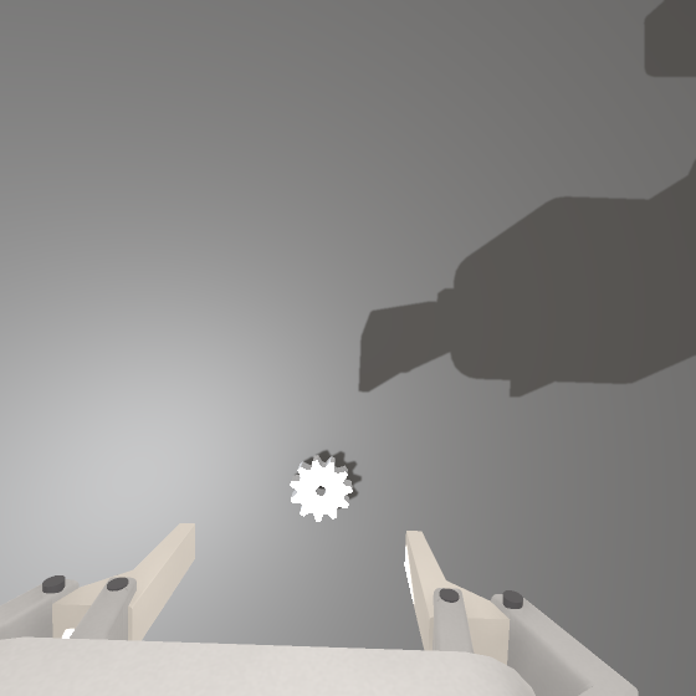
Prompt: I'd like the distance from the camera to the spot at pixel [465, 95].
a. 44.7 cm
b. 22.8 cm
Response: b

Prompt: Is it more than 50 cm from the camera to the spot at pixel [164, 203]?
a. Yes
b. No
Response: b

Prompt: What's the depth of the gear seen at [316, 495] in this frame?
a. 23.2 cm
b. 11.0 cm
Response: a

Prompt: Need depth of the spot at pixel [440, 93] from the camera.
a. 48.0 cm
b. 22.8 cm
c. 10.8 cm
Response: b

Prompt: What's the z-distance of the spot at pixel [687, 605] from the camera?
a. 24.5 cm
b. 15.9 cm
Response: a

